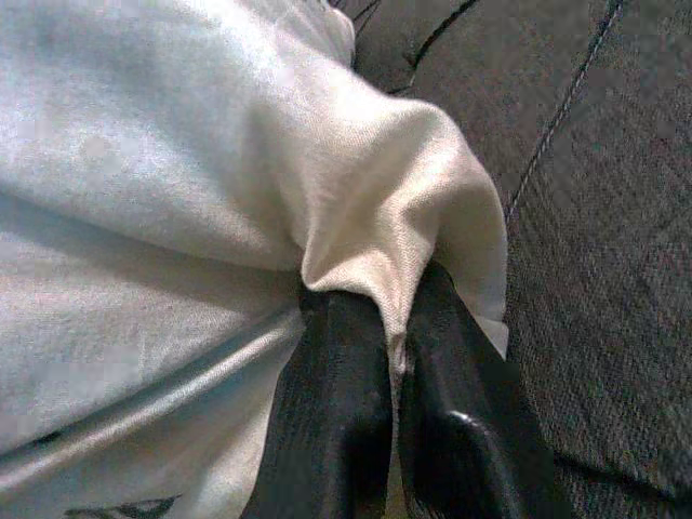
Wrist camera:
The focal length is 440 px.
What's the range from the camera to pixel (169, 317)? Its depth is about 82 mm.
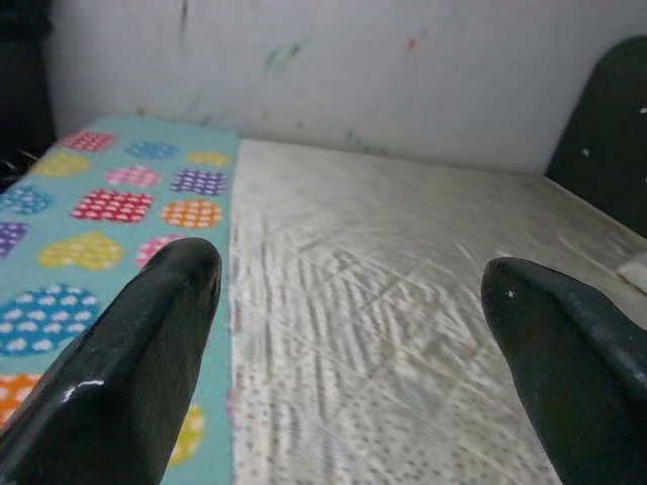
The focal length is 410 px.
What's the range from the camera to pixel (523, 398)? Its depth is about 83 mm.
